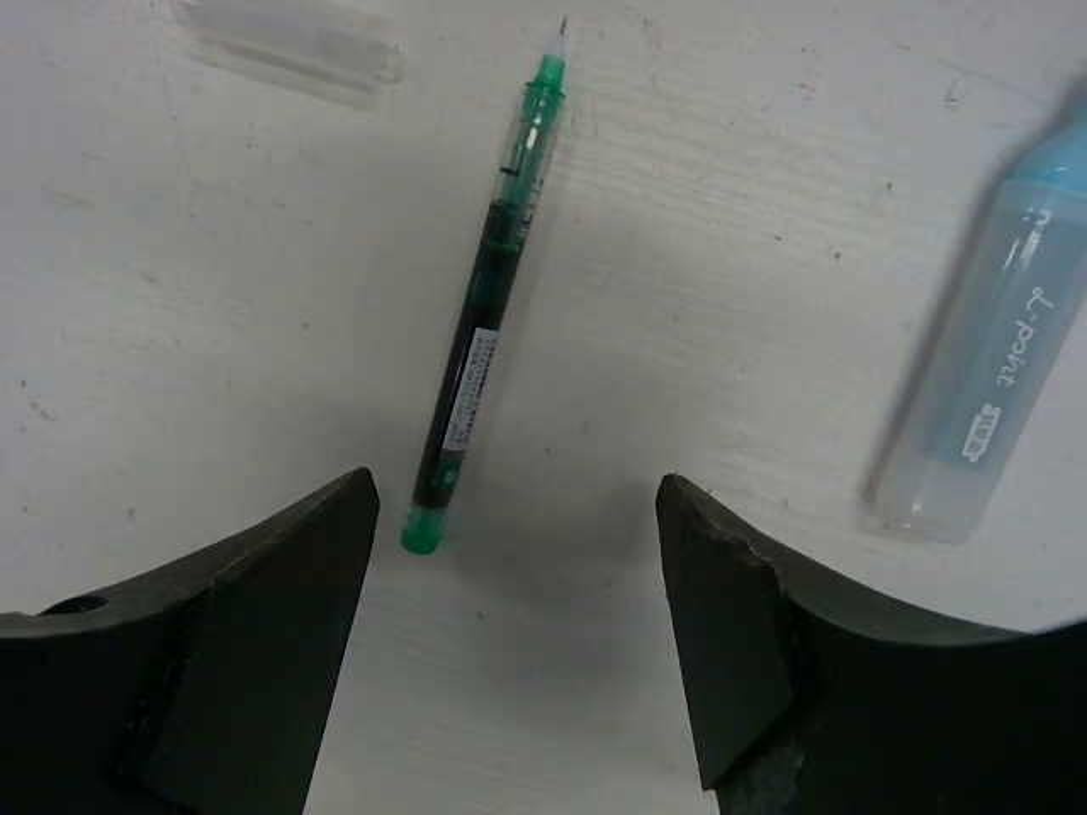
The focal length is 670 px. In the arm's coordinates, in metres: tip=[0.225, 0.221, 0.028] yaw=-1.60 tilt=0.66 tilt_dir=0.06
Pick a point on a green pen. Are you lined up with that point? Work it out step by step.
Green pen: pixel (488, 323)
Spot straight below the gripper: (522, 469)
Offset right in the picture: about -0.007 m
Offset up in the picture: about 0.037 m
Picture right, in the arm's axes = (cos(yaw), sin(yaw)) = (cos(-1.60), sin(-1.60)) = (-0.029, -1.000)
Picture up, in the arm's axes = (-sin(yaw), cos(yaw)) = (1.000, -0.029)
Move = offset right * picture right + offset up * picture up = -0.007 * (-0.029, -1.000) + 0.037 * (1.000, -0.029) = (0.037, 0.006) m
New position = tip + move = (0.225, 0.221) + (0.037, 0.006) = (0.262, 0.227) m
Distance to move = sqrt(0.037^2 + 0.006^2) = 0.037 m
Lined up (within 0.02 m)? 0.037 >= 0.02, so no
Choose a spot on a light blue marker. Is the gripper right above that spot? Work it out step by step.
Light blue marker: pixel (994, 374)
Spot straight below the gripper: (522, 469)
Offset right in the picture: about 0.101 m
Offset up in the picture: about 0.029 m
Picture right, in the arm's axes = (cos(yaw), sin(yaw)) = (cos(-1.60), sin(-1.60)) = (-0.029, -1.000)
Picture up, in the arm's axes = (-sin(yaw), cos(yaw)) = (1.000, -0.029)
Move = offset right * picture right + offset up * picture up = 0.101 * (-0.029, -1.000) + 0.029 * (1.000, -0.029) = (0.026, -0.102) m
New position = tip + move = (0.225, 0.221) + (0.026, -0.102) = (0.251, 0.119) m
Distance to move = sqrt(0.026^2 + (-0.102)^2) = 0.105 m
Lined up (within 0.02 m)? 0.105 >= 0.02, so no
